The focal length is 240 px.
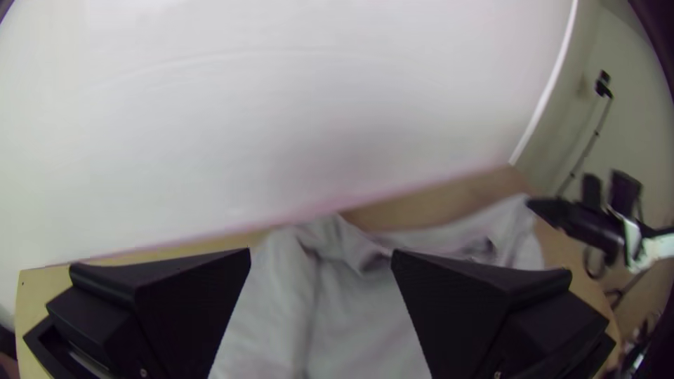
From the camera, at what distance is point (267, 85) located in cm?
20.1

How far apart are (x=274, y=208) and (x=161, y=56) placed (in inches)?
8.63

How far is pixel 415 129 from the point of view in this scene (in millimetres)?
325

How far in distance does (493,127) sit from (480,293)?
537mm

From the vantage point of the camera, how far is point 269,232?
1.016 ft

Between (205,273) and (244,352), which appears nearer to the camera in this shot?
(205,273)

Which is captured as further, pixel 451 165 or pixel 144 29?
pixel 451 165

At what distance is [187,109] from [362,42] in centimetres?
17.8

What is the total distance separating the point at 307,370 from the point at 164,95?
0.931 feet

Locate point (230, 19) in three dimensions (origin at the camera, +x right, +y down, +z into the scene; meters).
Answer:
(-0.072, -0.138, 0.146)

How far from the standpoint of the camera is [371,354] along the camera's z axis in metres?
0.205

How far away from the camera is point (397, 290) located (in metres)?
0.269

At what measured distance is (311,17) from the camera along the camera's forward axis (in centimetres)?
17.1

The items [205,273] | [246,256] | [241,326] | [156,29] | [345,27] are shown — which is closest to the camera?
[205,273]

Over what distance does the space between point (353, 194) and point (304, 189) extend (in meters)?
0.082

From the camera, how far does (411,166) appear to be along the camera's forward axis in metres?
0.374

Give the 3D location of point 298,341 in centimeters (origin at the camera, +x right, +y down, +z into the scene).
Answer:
(-2.3, 15.3, 21.4)

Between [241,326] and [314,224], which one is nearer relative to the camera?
[241,326]

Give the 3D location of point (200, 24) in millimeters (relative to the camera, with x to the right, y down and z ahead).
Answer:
(-95, -131, 138)

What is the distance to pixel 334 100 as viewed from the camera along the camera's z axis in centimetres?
24.3

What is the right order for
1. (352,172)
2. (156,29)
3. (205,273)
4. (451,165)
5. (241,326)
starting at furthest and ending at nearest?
(451,165) > (352,172) > (241,326) > (156,29) > (205,273)

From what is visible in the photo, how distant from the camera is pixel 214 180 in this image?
240mm

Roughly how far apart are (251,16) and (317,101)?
0.361 ft
